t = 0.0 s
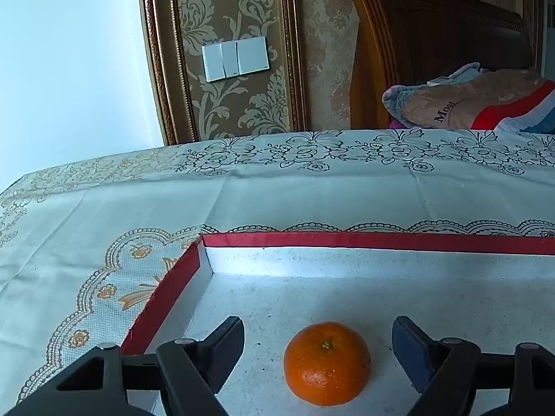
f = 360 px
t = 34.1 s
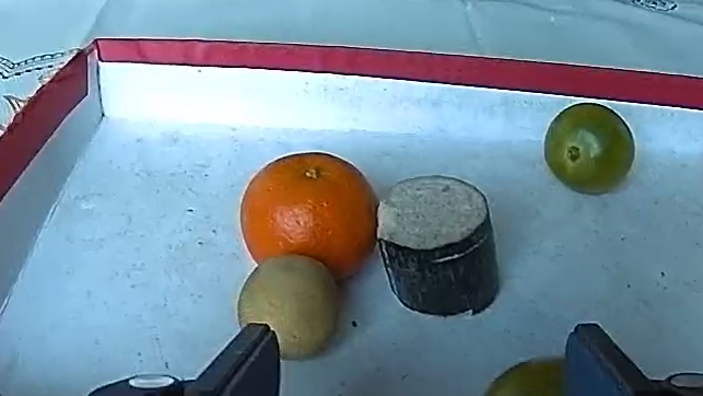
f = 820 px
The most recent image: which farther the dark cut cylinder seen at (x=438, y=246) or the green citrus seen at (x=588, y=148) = The green citrus
